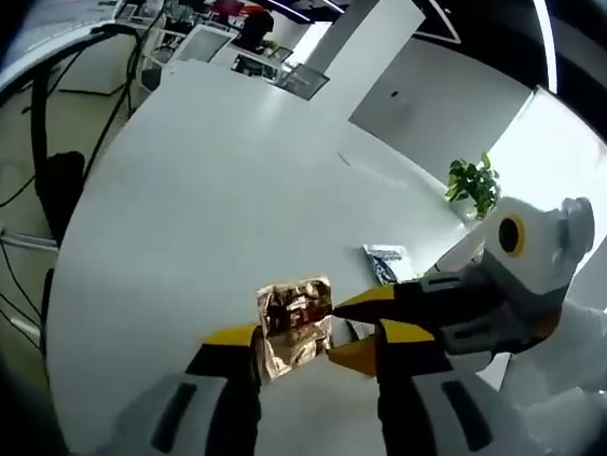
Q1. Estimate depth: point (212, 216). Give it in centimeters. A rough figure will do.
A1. 20 cm

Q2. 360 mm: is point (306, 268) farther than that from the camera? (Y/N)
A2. N

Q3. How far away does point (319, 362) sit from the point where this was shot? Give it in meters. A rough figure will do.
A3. 0.15 m

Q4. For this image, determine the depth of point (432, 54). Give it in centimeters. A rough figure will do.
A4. 230 cm

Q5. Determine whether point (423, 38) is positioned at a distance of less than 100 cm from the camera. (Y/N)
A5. N

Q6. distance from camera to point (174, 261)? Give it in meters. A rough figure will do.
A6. 0.15 m

